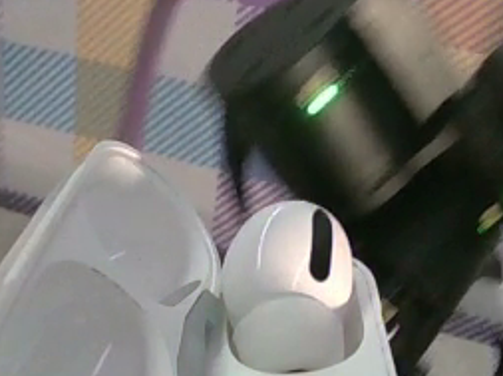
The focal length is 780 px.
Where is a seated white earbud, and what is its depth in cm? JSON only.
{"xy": [287, 265], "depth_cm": 8.4}
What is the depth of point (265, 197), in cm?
84.3
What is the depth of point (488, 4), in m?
0.707
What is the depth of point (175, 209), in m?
0.094
